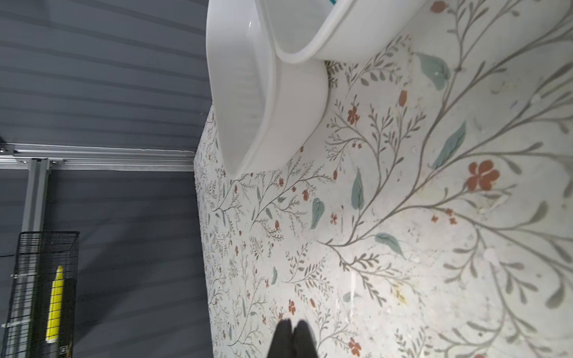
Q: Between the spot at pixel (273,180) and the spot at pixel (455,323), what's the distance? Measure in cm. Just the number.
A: 24.7
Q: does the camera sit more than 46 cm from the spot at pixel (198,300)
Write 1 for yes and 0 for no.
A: 1
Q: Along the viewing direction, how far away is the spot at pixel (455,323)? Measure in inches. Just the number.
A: 5.7
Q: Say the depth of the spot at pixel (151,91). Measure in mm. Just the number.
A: 615
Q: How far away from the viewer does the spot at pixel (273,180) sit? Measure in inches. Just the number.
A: 13.8
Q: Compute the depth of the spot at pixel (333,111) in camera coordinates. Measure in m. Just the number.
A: 0.240
